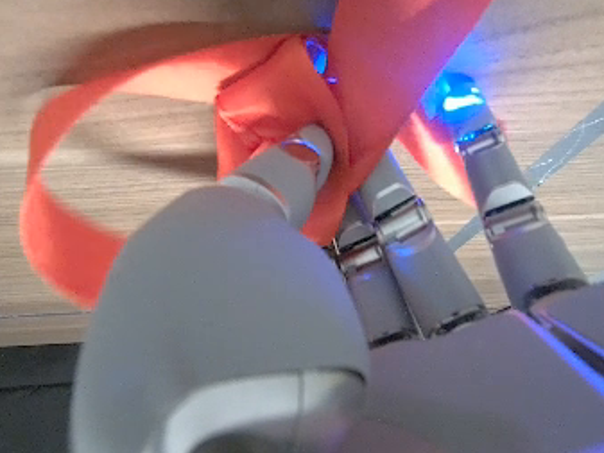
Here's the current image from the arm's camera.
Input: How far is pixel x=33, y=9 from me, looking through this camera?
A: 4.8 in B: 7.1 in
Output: A
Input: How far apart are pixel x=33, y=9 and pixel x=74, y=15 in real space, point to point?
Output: 0.5 in
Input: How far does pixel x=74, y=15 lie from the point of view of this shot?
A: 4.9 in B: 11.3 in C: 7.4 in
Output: A
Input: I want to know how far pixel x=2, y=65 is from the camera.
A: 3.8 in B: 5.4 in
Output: B
